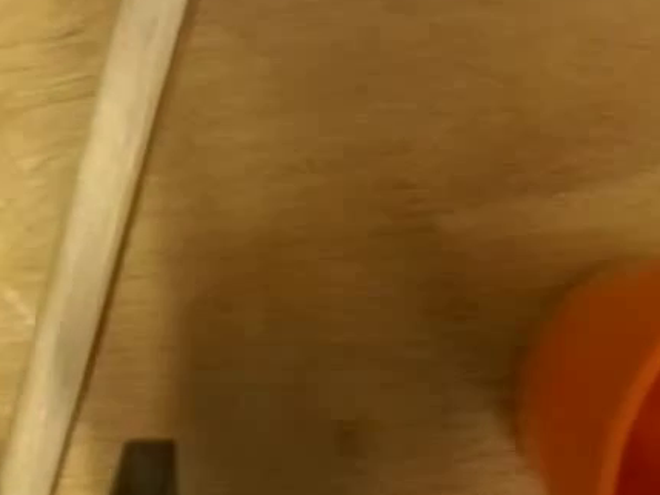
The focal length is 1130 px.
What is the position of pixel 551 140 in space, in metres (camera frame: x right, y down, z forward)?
(0.044, -0.021, 0.229)

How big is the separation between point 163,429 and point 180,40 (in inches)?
3.04

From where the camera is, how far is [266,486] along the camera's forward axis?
0.23 meters

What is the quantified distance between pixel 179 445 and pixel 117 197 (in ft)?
0.17

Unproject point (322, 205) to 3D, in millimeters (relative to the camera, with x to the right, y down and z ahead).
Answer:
(-2, -8, 226)

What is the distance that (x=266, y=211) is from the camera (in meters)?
0.23

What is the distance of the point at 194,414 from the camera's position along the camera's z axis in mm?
227

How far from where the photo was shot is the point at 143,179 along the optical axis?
0.22m

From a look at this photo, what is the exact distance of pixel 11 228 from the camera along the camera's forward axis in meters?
0.22

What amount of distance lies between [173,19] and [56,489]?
9.6 cm

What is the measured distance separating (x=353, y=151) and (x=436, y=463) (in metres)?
0.07

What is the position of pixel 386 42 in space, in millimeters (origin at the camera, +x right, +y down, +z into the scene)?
(11, -39, 225)

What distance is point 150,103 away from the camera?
0.21 meters

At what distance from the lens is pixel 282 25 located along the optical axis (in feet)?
0.73

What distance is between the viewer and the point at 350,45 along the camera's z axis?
0.737ft

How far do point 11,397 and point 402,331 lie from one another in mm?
80

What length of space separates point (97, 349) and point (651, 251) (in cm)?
11.3

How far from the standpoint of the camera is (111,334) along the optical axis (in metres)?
0.22
